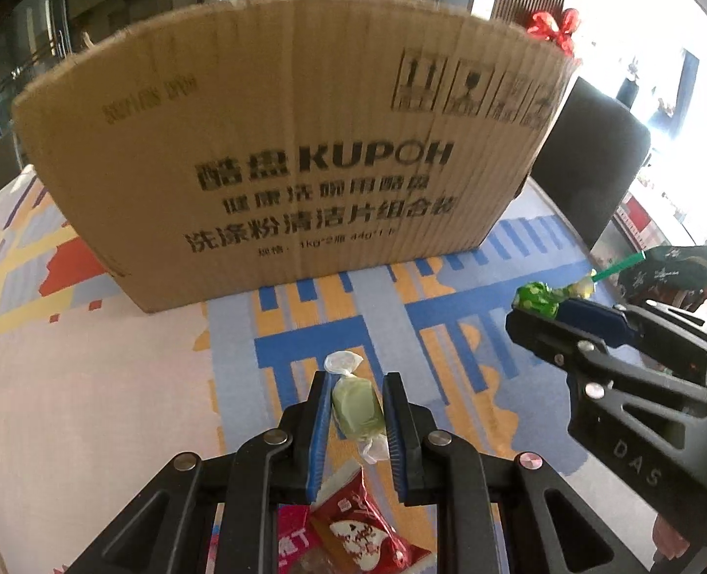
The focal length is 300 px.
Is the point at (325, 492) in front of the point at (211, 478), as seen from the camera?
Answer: No.
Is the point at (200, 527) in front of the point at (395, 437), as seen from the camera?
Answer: Yes.
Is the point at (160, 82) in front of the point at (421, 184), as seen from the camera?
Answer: Yes.
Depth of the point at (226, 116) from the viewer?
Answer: 7.9 cm.
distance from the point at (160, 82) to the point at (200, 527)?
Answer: 12.0 cm.
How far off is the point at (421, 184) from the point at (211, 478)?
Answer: 13.9 cm.
